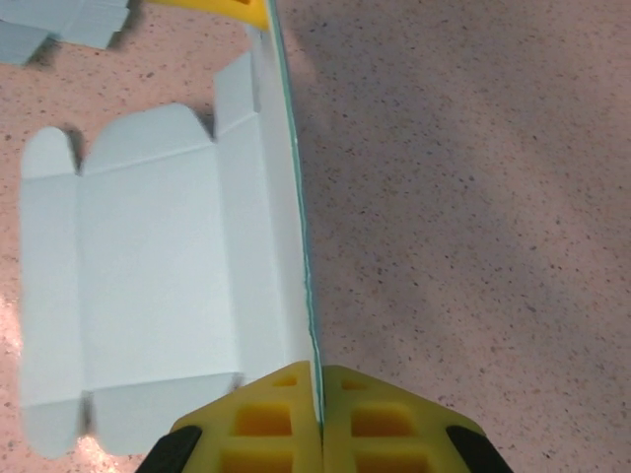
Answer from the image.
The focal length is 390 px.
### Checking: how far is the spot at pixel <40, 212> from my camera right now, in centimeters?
26 centimeters.

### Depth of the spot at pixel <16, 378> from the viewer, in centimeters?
24 centimeters.

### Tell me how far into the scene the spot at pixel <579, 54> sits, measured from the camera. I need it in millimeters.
335 millimeters.

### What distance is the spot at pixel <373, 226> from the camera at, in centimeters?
28 centimeters.

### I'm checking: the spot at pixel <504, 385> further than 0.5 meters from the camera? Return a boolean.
False

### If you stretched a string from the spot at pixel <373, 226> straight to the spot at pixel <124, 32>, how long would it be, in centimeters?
24 centimeters.

